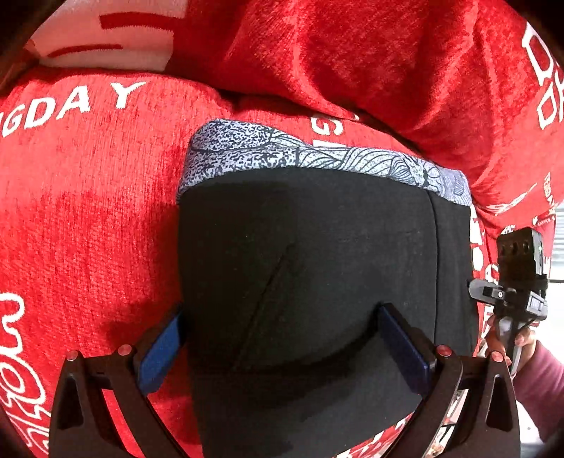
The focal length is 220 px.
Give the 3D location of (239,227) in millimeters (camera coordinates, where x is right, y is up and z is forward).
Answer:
(-19, 4, 92)

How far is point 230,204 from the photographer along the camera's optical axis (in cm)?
9.3

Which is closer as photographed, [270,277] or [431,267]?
[270,277]

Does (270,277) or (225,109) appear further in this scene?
(225,109)

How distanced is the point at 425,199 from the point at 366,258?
0.251 ft

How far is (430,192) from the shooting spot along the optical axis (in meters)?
0.137

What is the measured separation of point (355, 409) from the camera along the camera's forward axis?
91mm

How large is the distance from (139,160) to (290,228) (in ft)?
0.356

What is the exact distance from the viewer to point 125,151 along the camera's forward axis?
4.16 inches

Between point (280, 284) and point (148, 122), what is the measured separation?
0.136 metres

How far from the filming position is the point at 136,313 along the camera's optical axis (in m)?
0.106

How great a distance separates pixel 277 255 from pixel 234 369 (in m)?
0.056

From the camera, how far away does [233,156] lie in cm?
9.6

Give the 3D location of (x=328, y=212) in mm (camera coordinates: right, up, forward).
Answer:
(21, 12, 101)

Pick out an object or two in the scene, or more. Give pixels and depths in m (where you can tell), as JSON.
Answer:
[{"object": "patterned grey waistband", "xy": [317, 155]}, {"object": "black shorts", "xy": [309, 267], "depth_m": 0.095}, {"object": "red blanket", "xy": [88, 197]}]

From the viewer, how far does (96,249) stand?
0.094 metres

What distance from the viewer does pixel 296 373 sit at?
0.088 meters
